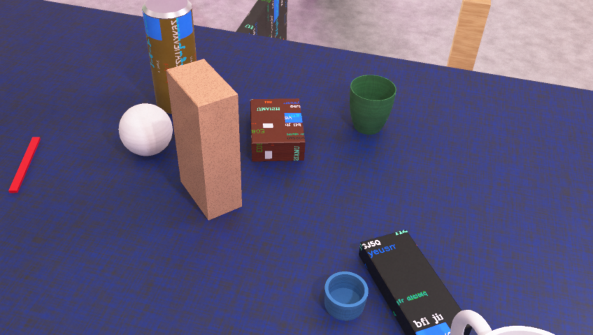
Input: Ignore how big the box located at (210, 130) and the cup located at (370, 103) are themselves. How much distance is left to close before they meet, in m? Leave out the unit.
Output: 0.168
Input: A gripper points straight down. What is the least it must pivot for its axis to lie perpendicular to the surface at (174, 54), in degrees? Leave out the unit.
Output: 90
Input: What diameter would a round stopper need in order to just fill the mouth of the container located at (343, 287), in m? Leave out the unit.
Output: 0.031
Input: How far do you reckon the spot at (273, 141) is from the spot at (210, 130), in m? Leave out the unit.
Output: 0.132
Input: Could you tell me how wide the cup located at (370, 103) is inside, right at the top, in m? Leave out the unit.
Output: 0.050
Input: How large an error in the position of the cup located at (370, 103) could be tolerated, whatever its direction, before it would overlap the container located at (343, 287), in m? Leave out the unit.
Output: 0.215
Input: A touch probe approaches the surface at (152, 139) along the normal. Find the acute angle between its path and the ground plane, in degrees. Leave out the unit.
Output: 14
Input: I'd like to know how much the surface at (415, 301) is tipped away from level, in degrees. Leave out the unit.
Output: 0
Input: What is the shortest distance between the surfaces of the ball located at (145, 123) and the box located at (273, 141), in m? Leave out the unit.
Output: 0.086
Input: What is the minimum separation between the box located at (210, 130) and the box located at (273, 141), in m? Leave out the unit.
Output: 0.043
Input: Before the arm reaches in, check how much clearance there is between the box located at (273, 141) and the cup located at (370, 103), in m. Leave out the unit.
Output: 0.057
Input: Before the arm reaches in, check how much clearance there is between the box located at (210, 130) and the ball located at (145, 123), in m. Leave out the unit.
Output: 0.038
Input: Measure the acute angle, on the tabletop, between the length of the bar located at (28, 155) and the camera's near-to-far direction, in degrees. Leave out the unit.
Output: 5
